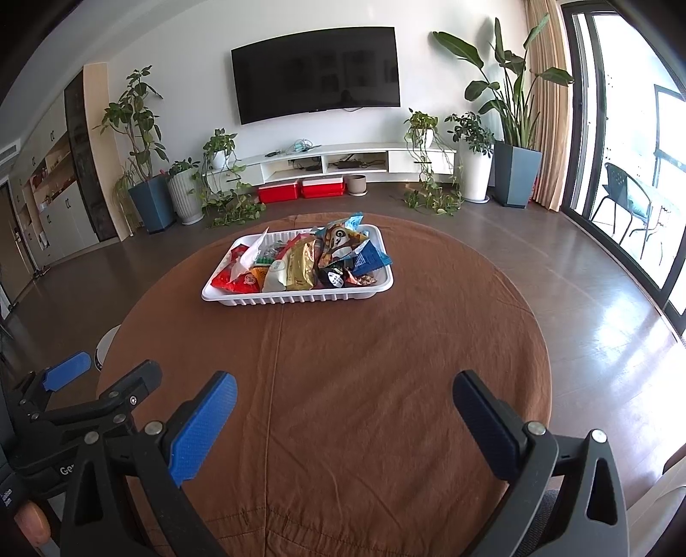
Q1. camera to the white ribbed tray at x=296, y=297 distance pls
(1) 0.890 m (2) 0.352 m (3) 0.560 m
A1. (2)

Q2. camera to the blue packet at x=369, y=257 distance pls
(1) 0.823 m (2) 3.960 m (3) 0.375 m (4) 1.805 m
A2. (3)

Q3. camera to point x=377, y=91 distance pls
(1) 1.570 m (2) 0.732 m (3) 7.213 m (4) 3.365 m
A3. (1)

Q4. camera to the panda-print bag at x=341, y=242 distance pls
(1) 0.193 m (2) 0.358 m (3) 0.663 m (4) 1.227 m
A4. (2)

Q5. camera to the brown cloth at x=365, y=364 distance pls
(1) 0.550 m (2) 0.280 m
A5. (2)

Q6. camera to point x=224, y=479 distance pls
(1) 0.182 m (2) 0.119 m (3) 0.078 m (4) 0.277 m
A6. (1)

